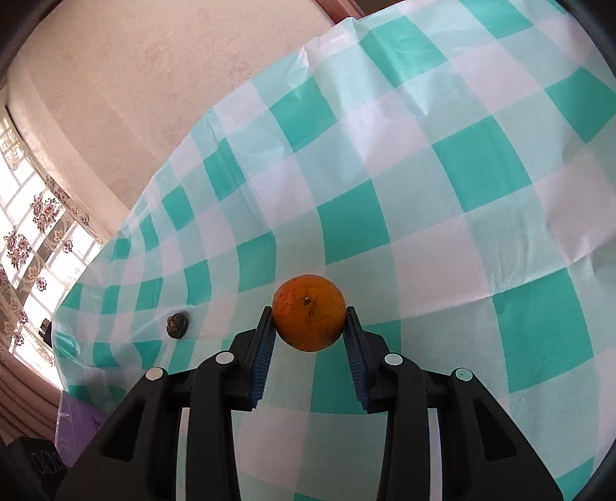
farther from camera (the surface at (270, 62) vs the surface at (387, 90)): surface at (270, 62)
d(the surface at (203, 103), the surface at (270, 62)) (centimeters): 25.0
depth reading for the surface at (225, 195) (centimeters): 25.6
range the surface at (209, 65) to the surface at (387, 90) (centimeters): 59.4
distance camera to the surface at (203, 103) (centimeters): 55.0
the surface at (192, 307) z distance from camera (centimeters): 30.4
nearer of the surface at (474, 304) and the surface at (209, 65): surface at (474, 304)
